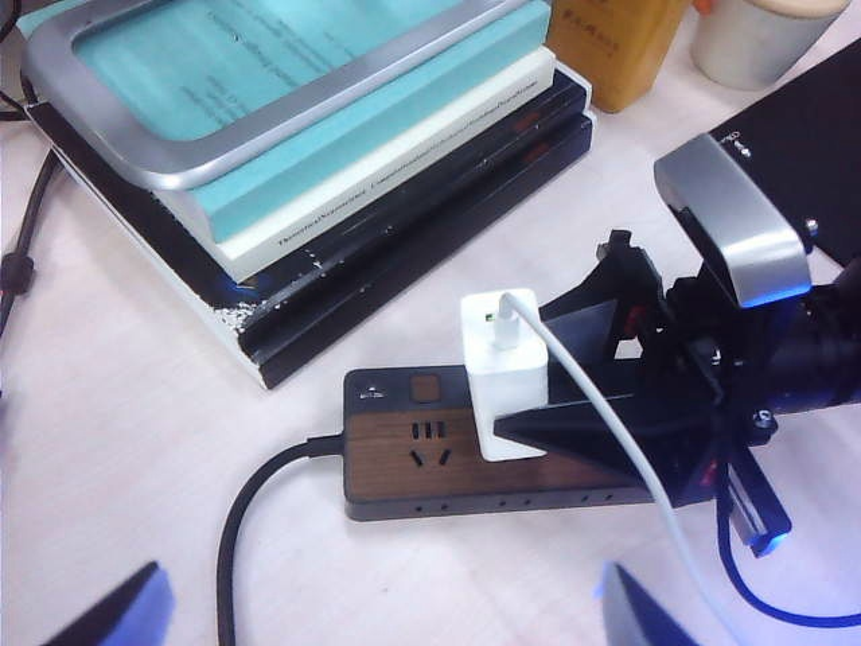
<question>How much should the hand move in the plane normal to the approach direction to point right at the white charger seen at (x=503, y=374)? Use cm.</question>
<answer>To line the gripper up with the white charger seen at (x=503, y=374) in its own frame, it should move 3.2 centimeters right and 5.2 centimeters down.</answer>
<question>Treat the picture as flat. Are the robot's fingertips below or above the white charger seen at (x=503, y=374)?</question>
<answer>The robot's fingertips appear below the white charger seen at (x=503, y=374) in the picture.</answer>
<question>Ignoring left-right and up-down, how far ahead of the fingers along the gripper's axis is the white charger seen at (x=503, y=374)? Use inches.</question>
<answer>Projected onto the approach axis, the distance from the fingertips to the white charger seen at (x=503, y=374) comes to 5.2 inches.</answer>
